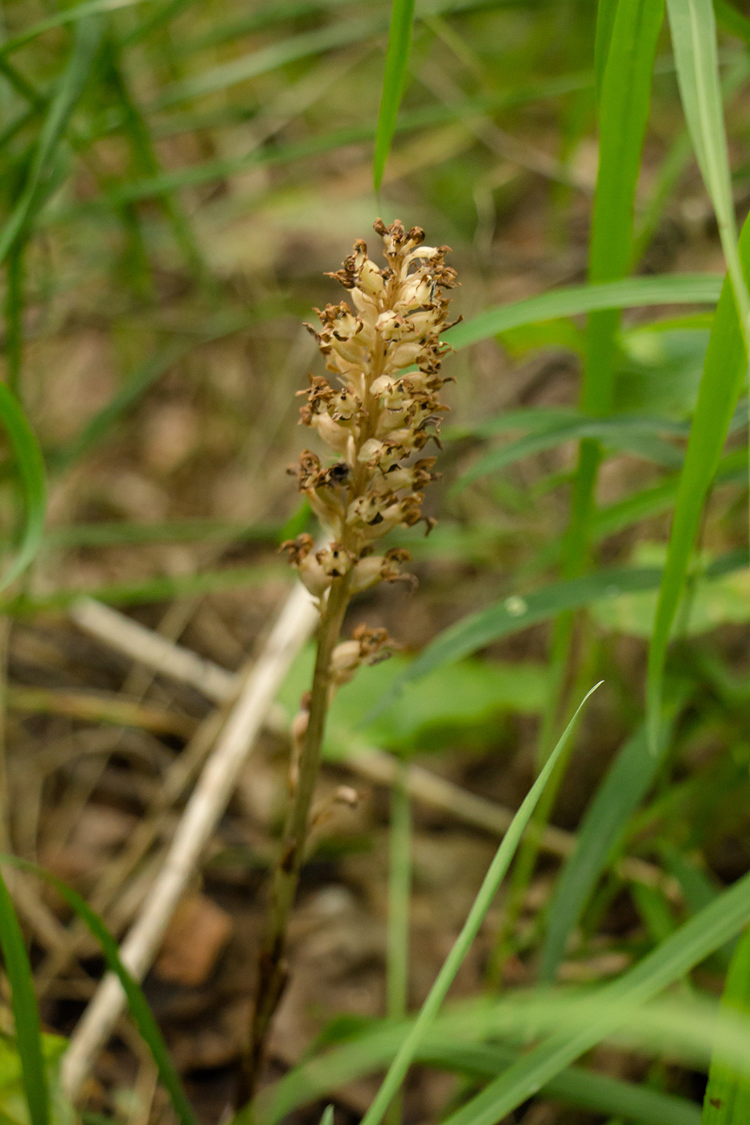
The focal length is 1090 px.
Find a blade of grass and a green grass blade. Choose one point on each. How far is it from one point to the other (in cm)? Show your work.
Blade of grass: at (588, 303), depth ≈ 30.0 cm
Green grass blade: at (314, 142), depth ≈ 49.5 cm
Gap across the image ≈ 14.8 cm
Depth gap = 49.5 - 30.0 = 19.5 cm
Distance = sqrt(gap across the image^2 + depth gap^2) = sqrt(14.8^2 + 19.5^2) = 24.5 cm
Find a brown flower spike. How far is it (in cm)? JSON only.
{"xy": [358, 517], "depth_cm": 27.7}
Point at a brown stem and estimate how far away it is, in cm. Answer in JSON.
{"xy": [291, 847], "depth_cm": 30.7}
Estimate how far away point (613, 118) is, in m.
0.287
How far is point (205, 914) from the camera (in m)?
0.484
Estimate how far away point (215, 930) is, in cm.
47.8
